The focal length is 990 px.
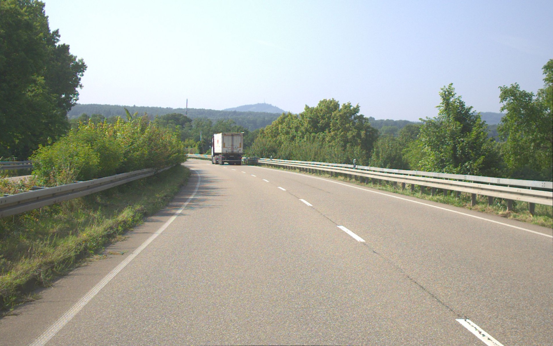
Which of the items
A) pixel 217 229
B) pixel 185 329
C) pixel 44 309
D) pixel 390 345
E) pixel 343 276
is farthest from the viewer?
pixel 217 229

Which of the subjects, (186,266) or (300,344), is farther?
(186,266)

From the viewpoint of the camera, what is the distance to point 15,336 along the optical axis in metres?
8.35

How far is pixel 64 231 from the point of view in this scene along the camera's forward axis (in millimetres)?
15466

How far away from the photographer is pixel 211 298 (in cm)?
1042

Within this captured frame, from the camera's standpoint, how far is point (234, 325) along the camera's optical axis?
29.2 ft

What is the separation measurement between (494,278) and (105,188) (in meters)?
11.9

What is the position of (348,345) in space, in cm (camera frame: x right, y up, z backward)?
(59, -141, -798)

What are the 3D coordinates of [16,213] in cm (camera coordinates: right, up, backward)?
(-359, -60, -1371)

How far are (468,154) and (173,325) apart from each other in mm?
36007

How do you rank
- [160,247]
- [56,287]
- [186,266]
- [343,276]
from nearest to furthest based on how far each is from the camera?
1. [56,287]
2. [343,276]
3. [186,266]
4. [160,247]

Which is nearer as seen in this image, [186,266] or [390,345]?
[390,345]

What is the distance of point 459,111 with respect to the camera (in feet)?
147

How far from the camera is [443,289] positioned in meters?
11.2

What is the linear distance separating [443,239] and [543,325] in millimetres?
8670

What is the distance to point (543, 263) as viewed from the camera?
13839mm

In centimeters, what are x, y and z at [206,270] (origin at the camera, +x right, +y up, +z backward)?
(-87, -130, -1273)

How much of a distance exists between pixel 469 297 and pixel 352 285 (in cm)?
153

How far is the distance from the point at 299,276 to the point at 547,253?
4.95m

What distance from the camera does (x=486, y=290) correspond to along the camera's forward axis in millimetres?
11121

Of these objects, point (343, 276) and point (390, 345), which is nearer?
point (390, 345)

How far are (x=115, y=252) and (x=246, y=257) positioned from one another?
2.11 metres

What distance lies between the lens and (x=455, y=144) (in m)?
44.2
